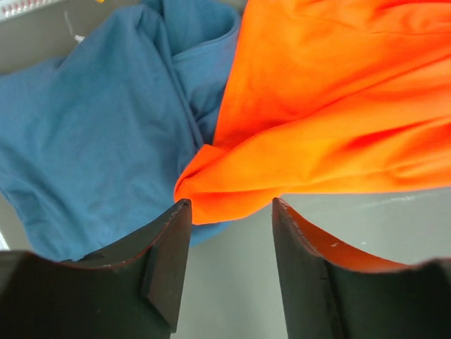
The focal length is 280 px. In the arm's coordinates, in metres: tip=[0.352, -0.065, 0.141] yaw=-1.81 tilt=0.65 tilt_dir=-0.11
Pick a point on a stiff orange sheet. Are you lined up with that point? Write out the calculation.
Stiff orange sheet: pixel (337, 102)
Going straight down, the gripper lands at: (240, 174)
Offset right in the image ≈ 0.077 m
Offset up in the image ≈ 0.055 m
Image right, in the arm's axes = (cos(yaw), sin(yaw)) = (cos(-1.81), sin(-1.81)) = (-0.237, -0.972)
Image up, in the arm's axes = (-sin(yaw), cos(yaw)) = (0.972, -0.237)
Move = offset right * image right + offset up * image up = 0.077 * (-0.237, -0.972) + 0.055 * (0.972, -0.237) = (0.035, -0.088) m
Target = tip + move = (0.352, -0.065) + (0.035, -0.088) = (0.387, -0.153) m
Length of the move = sqrt(0.035^2 + (-0.088)^2) = 0.095 m
Lined up (within 0.02 m)? 0.095 >= 0.02, so no
